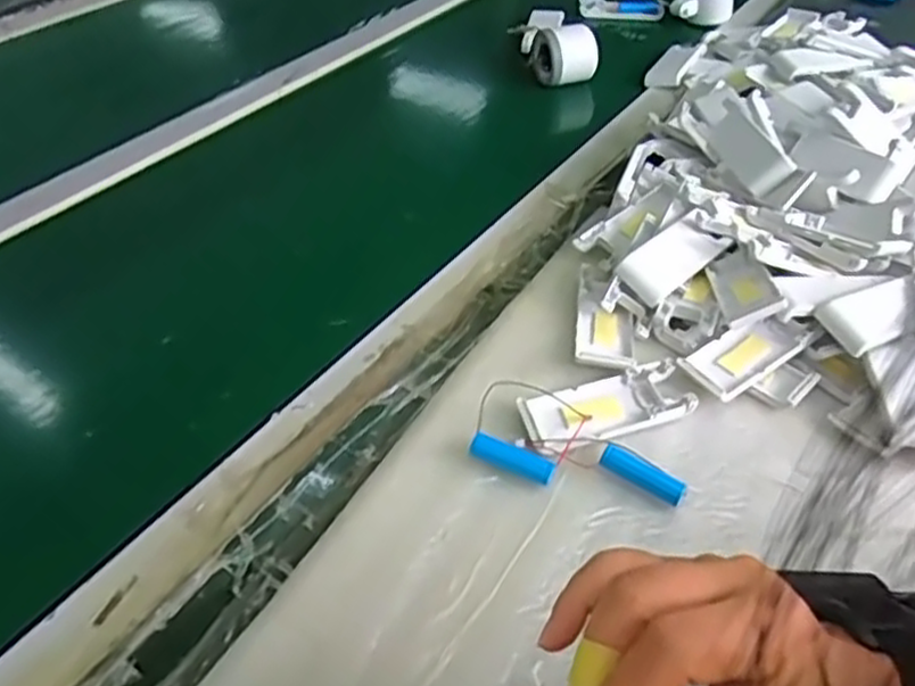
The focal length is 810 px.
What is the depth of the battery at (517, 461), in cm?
47.3
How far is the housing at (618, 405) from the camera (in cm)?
49.9
